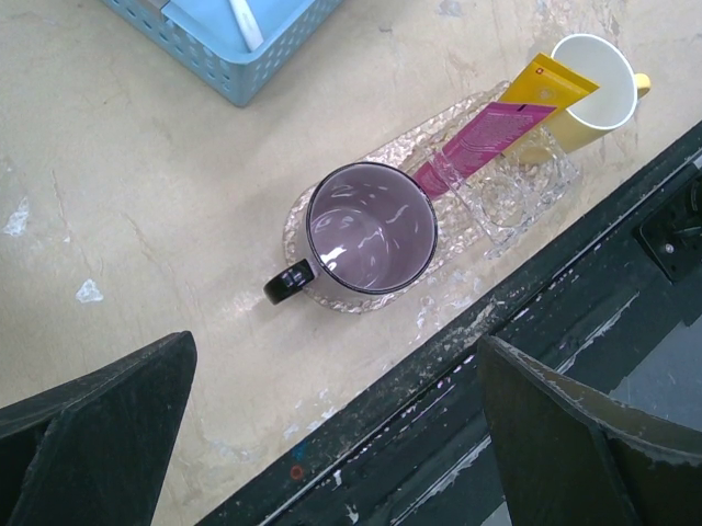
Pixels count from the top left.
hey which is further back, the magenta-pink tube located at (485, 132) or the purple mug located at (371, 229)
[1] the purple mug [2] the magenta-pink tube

[1]

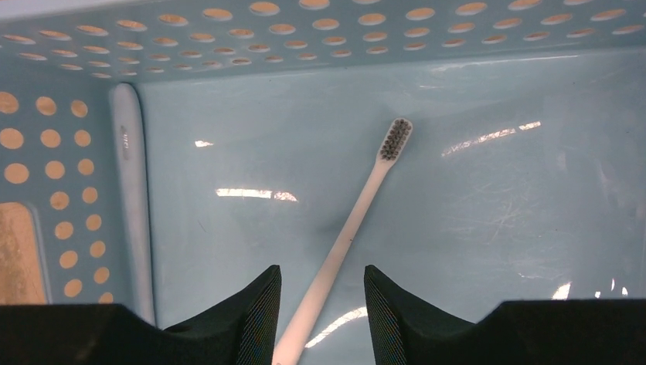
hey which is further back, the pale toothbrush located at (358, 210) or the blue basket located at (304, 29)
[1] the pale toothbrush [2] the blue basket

[1]

